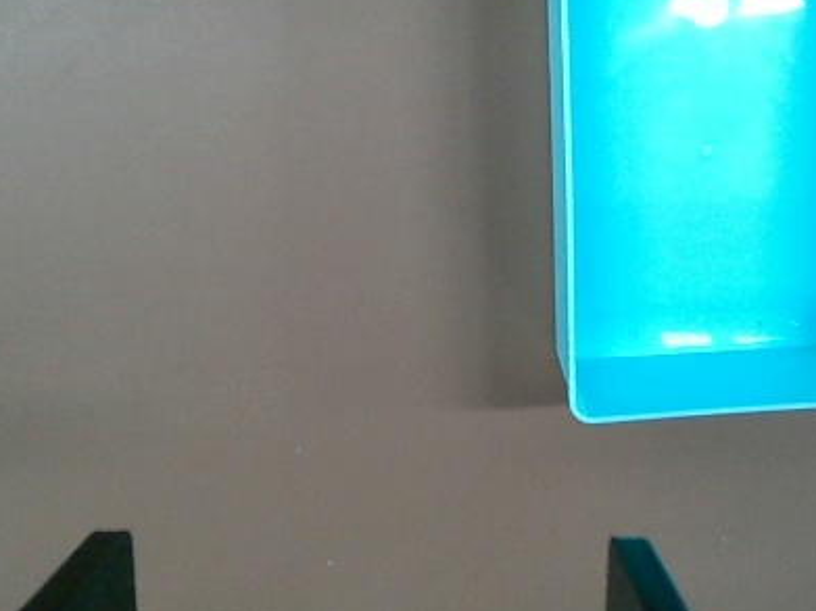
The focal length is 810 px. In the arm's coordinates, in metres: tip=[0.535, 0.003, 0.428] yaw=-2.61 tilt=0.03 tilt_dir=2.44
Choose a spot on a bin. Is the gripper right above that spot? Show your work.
Bin: pixel (558, 172)
Going straight down, the gripper lands at: (405, 253)
Gap right in the picture ≈ 0.105 m
Gap up in the picture ≈ 0.060 m
Picture right, in the arm's axes = (cos(yaw), sin(yaw)) = (cos(-2.61), sin(-2.61)) = (-0.862, -0.507)
Picture up, in the arm's axes = (-sin(yaw), cos(yaw)) = (0.507, -0.862)
Move = gap right × picture right + gap up × picture up = 0.105 × (-0.862, -0.507) + 0.060 × (0.507, -0.862) = (-0.060, -0.105) m
New position = tip + move = (0.535, 0.003) + (-0.060, -0.105) = (0.475, -0.102) m
Distance to move = √((-0.060)² + (-0.105)²) = 0.121 m
Lined up (within 0.02 m)? 0.121 ≥ 0.02, so no
